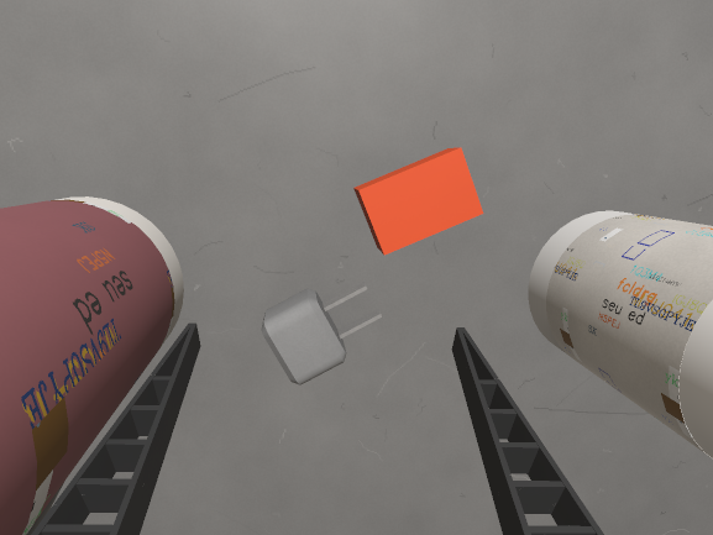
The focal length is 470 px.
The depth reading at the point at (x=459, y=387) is 21.0 centimetres.
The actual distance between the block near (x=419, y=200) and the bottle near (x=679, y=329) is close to 8.7 centimetres.
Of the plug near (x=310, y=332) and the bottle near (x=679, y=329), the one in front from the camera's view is the bottle.
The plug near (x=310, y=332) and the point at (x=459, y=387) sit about 7.8 centimetres from each other.
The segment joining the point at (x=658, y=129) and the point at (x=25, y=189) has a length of 24.9 centimetres.
